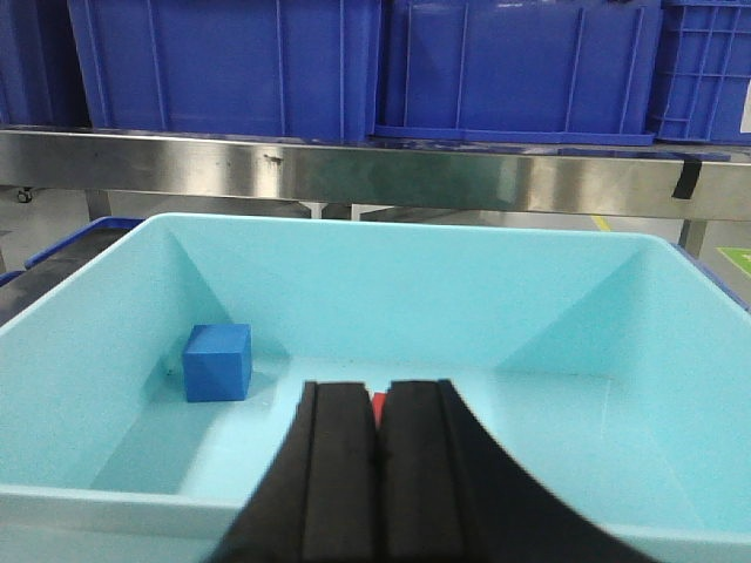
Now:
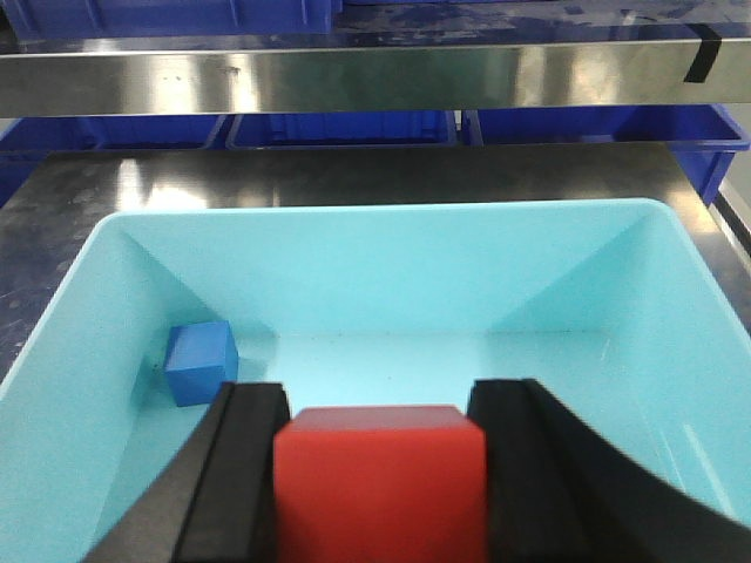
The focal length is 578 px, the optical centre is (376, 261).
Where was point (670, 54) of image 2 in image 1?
[658, 172]
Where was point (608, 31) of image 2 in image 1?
[605, 153]
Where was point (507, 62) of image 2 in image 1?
[516, 169]
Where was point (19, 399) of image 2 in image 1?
[57, 314]
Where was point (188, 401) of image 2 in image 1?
[199, 397]
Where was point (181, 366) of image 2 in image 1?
[202, 351]
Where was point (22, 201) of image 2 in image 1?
[66, 255]
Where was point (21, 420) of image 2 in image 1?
[54, 334]
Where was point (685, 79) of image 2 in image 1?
[673, 195]
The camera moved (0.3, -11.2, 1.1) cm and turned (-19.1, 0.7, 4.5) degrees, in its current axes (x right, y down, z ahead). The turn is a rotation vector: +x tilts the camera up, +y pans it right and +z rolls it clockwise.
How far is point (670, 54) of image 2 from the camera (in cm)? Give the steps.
Same point in image 1: (658, 172)
Lens distortion: small
Corrected for the turn = (658, 172) rotated by (19.1, -0.7, -4.5) degrees = (667, -69)
Disparity in y = -69 - 54 = -123 px
Pixels from centre = -69 - 261 = -330 px
Depth = (focal length * move down - pixels from centre * move ahead) / disparity = (578 * (-11.2) - (-330) * 1.1) / (-123) = (-6473.6 - (-363)) / (-123) = -6110.6 / (-123) = 49.7 cm
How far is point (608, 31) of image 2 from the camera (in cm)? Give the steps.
Same point in image 1: (605, 153)
Lens distortion: small
Corrected for the turn = (605, 153) rotated by (19.1, -0.7, -4.5) degrees = (609, -88)
Disparity in y = -88 - 31 = -119 px
Pixels from centre = -88 - 261 = -349 px
Depth = (focal length * move down - pixels from centre * move ahead) / disparity = (578 * (-11.2) - (-349) * 1.1) / (-119) = (-6473.6 - (-383.9)) / (-119) = -6089.7 / (-119) = 51.2 cm
